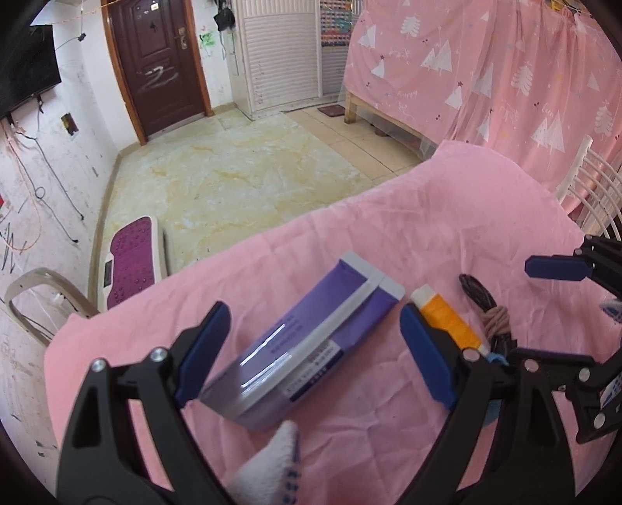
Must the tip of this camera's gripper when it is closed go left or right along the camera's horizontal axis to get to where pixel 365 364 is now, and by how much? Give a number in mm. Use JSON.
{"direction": "right", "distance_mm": 26}

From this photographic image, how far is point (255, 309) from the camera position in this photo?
12.6cm

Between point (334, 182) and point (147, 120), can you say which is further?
point (147, 120)

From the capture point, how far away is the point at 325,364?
95 millimetres

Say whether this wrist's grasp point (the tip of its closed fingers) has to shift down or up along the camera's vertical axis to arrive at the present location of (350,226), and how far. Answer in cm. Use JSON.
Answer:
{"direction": "up", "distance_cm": 4.8}

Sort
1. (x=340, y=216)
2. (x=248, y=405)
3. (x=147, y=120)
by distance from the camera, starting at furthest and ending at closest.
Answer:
1. (x=147, y=120)
2. (x=340, y=216)
3. (x=248, y=405)

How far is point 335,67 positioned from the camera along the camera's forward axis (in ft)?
6.414

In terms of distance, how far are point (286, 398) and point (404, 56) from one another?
171.7 cm

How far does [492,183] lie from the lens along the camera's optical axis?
0.195m

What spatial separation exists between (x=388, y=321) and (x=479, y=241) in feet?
0.335

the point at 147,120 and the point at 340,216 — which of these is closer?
the point at 340,216

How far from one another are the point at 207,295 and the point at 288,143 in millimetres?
1742

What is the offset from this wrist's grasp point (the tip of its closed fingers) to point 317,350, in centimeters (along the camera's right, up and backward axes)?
(0.1, -1.2, 3.1)

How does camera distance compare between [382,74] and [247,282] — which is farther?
[382,74]

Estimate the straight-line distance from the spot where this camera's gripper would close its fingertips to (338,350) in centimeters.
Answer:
3.5

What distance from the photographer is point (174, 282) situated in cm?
13.6

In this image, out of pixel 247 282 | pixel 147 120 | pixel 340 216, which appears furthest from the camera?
pixel 147 120

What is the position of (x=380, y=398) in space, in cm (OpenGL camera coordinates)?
(3.3, -7.6, -9.7)

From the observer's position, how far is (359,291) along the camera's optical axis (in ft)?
0.410

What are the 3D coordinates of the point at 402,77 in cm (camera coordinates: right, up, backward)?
(56.5, 108.3, -118.7)

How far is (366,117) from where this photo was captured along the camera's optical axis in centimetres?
169.0

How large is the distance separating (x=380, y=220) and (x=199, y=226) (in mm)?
1245

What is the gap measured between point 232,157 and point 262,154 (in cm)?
23.2

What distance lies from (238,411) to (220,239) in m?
1.155

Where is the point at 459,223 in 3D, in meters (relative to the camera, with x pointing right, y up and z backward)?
(0.114, 0.017, -0.163)

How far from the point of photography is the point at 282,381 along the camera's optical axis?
3.51 inches

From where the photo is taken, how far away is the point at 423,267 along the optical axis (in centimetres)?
14.3
